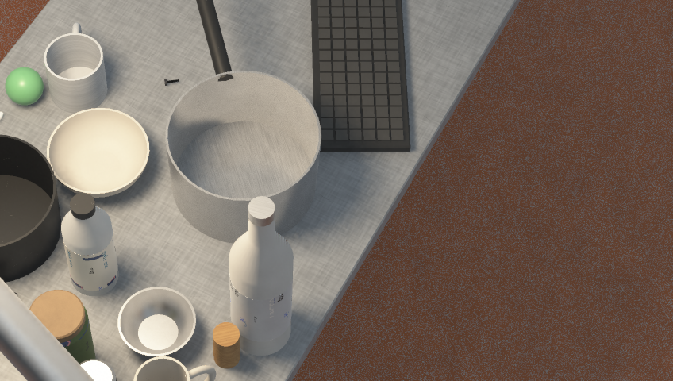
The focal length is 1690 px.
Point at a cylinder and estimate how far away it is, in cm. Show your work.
Pixel: (226, 345)
Endpoints: (213, 346), (239, 345)
Size in pixels = sqrt((239 - 213)**2 + (346 - 345)**2) = 26 px
True size ~ 3.1 cm
Distance from the camera = focal length * true size / size in pixels = 1690 * 3.1 / 26 = 201.5 cm
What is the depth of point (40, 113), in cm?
231.3
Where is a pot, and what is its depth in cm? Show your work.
Pixel: (240, 145)
Endpoints: (172, 110), (319, 145)
Size in pixels = sqrt((319 - 172)**2 + (145 - 110)**2) = 151 px
True size ~ 19.8 cm
Distance from the camera = focal length * true size / size in pixels = 1690 * 19.8 / 151 = 221.6 cm
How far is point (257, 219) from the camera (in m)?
1.89
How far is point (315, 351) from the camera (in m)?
2.99
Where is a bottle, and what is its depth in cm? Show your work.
Pixel: (261, 282)
Endpoints: (229, 275), (292, 275)
Size in pixels = 292 - 229 = 63 px
True size ~ 7.4 cm
Distance from the camera = focal length * true size / size in pixels = 1690 * 7.4 / 63 = 198.5 cm
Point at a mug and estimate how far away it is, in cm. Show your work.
Pixel: (75, 71)
Endpoints: (69, 33), (83, 110)
Size in pixels = sqrt((83 - 69)**2 + (110 - 33)**2) = 78 px
True size ~ 10.5 cm
Distance from the camera = focal length * true size / size in pixels = 1690 * 10.5 / 78 = 227.5 cm
